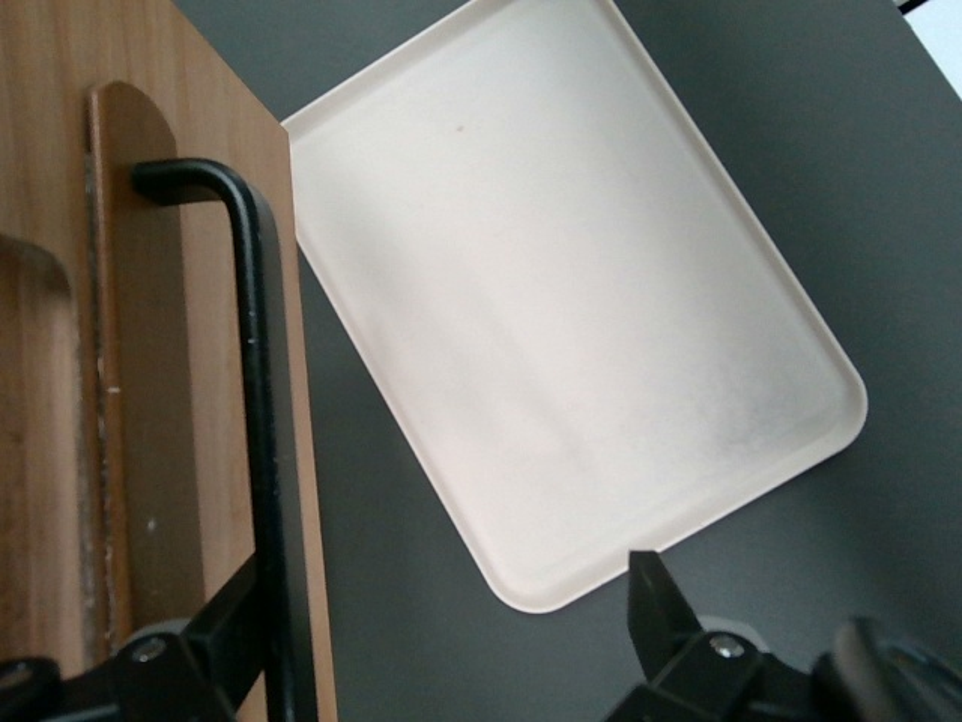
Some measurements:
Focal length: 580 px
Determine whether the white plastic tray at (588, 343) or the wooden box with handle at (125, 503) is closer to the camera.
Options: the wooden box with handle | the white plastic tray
the wooden box with handle
